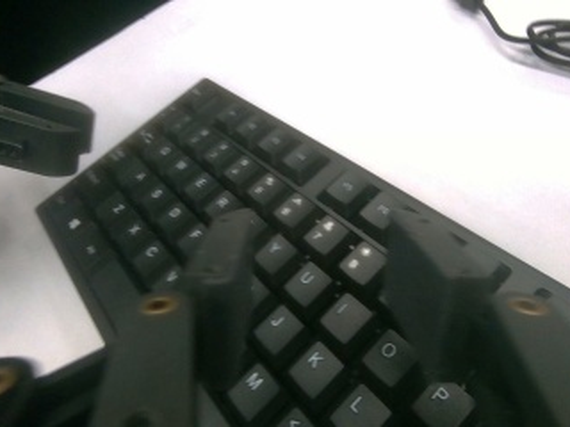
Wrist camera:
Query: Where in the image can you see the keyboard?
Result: x=203, y=141
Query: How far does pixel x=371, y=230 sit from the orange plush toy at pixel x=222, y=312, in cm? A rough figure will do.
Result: Not found.
